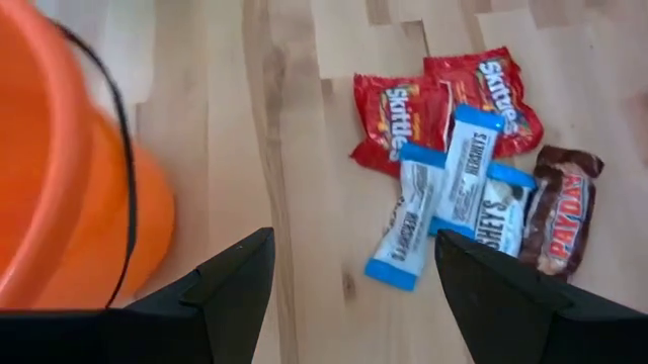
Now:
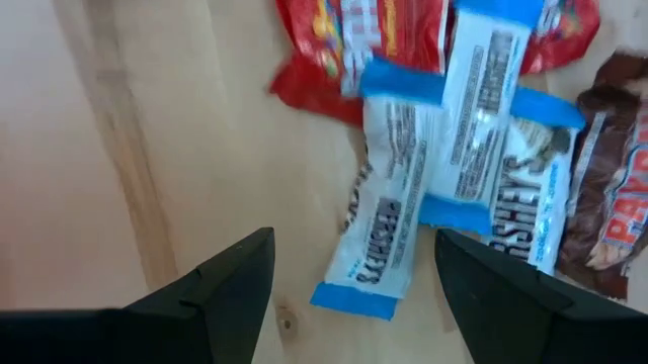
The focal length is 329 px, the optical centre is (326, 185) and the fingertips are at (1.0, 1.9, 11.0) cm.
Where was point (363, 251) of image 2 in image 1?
[395, 240]
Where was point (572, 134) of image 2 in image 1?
[524, 190]
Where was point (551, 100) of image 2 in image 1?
[514, 171]
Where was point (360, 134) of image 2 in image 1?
[398, 182]
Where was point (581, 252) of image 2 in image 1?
[531, 260]
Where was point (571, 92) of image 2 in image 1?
[530, 168]
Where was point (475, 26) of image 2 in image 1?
[464, 129]
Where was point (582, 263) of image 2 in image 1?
[534, 267]
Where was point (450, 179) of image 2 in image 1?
[448, 209]
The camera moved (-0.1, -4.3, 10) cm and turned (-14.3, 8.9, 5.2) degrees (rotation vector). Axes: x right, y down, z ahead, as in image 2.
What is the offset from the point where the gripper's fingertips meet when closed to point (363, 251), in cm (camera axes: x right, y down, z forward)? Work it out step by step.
In image 1: (395, 240)
Lens distortion: small
Corrected for the turn = (395, 240) rotated by (14.3, -8.9, -5.2) degrees = (343, 153)
Shift in y = 153 - 251 = -98 px
Pixels from centre = 153 - 185 = -32 px
Depth = (focal length * move down - pixels from centre * move ahead) / shift = (329 * (-4.3) - (-32) * 10) / (-98) = (-1414.7 - (-320)) / (-98) = -1094.7 / (-98) = 11.2 cm
Right of the camera = (x - centre x) * depth / focal length = (363 - 326) * 11.2 / 329 = 1.3 cm
Down from the camera = (y - centre y) * depth / focal length = (251 - 185) * 11.2 / 329 = 2.2 cm
Offset = (right, down, depth) - fingertips = (1.3, 2.2, 11.2) - (1.0, 1.9, 11.0) = (0.3, 0.3, 0.2) cm
Would the fingertips close on that exact spot? yes
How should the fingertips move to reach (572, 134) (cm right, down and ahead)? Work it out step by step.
In image 1: (524, 190)
Lens distortion: small
Corrected for the turn = (524, 190) rotated by (14.3, -8.9, -5.2) degrees = (461, 94)
Shift in x = 461 - 572 = -111 px
Pixels from centre = 461 - 326 = 135 px
Depth = (focal length * move right - pixels from centre * move ahead) / shift = (329 * (-0.1) - 135 * 10) / (-111) = (-32.9 - 1350) / (-111) = -1382.9 / (-111) = 12.5 cm
Right of the camera = (x - centre x) * depth / focal length = (572 - 326) * 12.5 / 329 = 9.3 cm
Down from the camera = (y - centre y) * depth / focal length = (134 - 185) * 12.5 / 329 = -1.9 cm
Offset = (right, down, depth) - fingertips = (9.3, -1.9, 12.5) - (1.0, 1.9, 11.0) = (8.3, -3.8, 1.5) cm
Would the fingertips close on that exact spot? no
